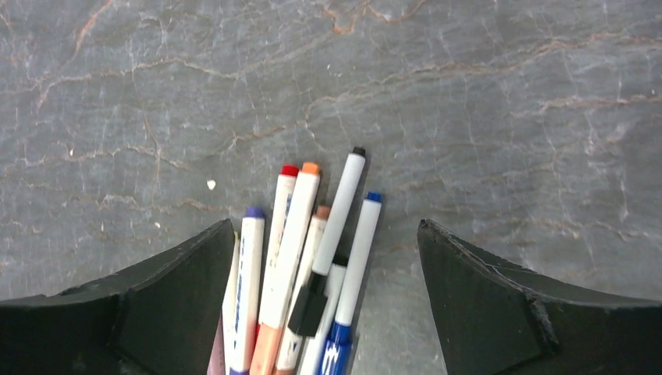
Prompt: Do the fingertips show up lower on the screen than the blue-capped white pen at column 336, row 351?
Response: no

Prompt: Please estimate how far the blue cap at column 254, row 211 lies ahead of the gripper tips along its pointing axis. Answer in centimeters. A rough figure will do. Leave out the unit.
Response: 4

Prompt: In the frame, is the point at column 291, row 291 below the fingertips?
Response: yes

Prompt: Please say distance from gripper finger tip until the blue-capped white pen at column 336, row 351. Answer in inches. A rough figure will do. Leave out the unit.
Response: 3

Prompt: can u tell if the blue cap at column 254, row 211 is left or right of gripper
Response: left

